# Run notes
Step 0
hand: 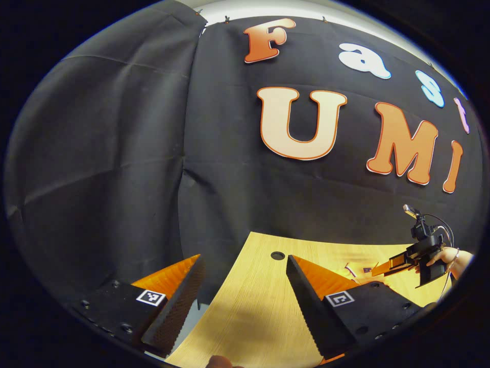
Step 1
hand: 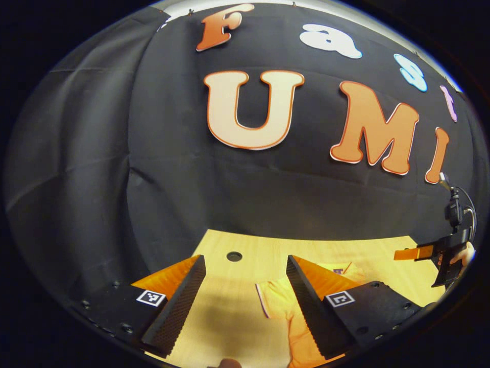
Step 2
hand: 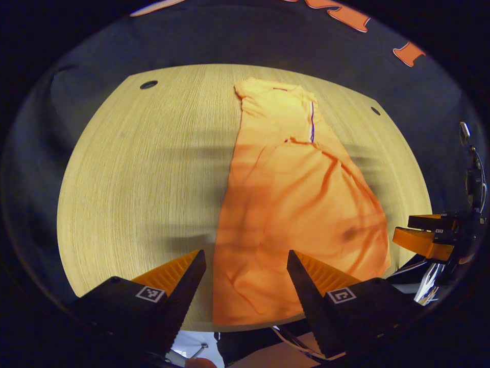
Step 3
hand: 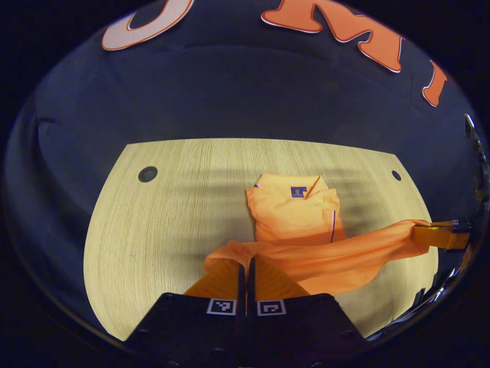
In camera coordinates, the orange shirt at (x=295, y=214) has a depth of 33 centimetres.
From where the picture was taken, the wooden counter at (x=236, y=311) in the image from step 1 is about 30 centimetres away.
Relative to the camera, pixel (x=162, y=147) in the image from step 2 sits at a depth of 26 centimetres.
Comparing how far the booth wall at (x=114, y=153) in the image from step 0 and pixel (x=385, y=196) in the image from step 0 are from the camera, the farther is pixel (x=385, y=196) in the image from step 0.
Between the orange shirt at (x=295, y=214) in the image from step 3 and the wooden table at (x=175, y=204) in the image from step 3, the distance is 27 centimetres.
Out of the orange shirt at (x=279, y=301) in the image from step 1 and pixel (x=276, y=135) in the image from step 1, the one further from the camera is pixel (x=276, y=135) in the image from step 1.
